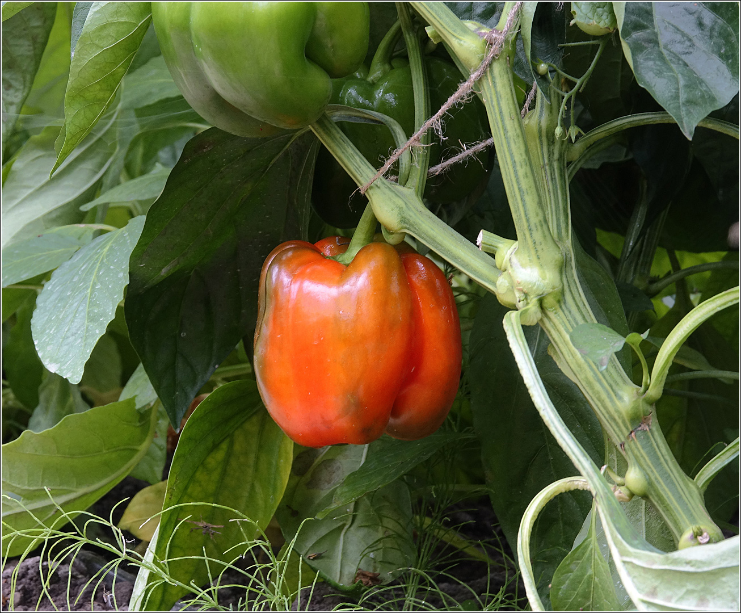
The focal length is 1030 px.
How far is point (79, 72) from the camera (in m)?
0.380
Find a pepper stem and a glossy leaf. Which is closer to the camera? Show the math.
Pepper stem: at (360, 235), depth ≈ 40.8 cm
Glossy leaf: at (212, 252), depth ≈ 46.3 cm
Comparison: 40.8 < 46.3
Closer to the camera: pepper stem
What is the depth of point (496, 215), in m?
0.523
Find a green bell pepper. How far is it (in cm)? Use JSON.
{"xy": [380, 140], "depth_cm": 43.8}
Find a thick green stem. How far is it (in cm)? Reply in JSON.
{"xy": [407, 210], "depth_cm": 37.5}
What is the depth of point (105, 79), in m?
0.388
